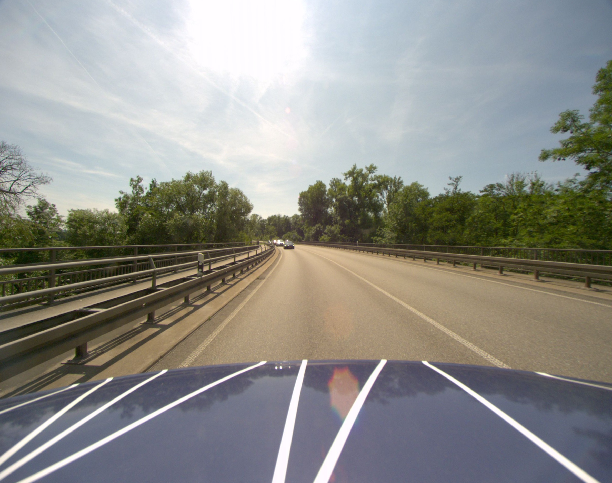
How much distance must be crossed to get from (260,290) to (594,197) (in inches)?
795

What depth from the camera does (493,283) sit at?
8.07 metres

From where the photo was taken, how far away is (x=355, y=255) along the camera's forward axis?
75.6 ft

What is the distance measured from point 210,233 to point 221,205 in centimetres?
493

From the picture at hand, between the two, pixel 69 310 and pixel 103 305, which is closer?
pixel 69 310

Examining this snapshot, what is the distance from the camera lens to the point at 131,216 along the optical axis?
1518 inches

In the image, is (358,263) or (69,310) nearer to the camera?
(69,310)

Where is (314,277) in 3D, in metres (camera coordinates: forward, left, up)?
(10.31, -0.38, -1.62)

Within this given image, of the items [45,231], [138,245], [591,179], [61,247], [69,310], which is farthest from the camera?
[61,247]

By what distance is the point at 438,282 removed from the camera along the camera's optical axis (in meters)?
8.56

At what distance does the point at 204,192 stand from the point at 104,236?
1369 cm

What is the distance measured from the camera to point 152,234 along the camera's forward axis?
31.6m

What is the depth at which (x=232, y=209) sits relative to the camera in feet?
128

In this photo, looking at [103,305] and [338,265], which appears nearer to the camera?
[103,305]

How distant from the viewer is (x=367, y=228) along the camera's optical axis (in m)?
76.1

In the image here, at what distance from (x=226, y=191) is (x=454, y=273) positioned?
1290 inches

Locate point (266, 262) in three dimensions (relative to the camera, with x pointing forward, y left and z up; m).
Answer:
(17.31, 2.94, -1.57)

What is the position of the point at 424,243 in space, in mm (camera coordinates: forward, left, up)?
(41563, -21104, -373)

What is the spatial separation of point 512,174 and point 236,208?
60008 millimetres

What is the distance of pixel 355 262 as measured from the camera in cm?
1640

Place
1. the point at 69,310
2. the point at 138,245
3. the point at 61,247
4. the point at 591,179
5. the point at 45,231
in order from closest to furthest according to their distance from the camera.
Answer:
1. the point at 69,310
2. the point at 45,231
3. the point at 591,179
4. the point at 138,245
5. the point at 61,247

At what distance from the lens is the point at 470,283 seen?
8.05 meters

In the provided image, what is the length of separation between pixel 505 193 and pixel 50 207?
85.2 metres
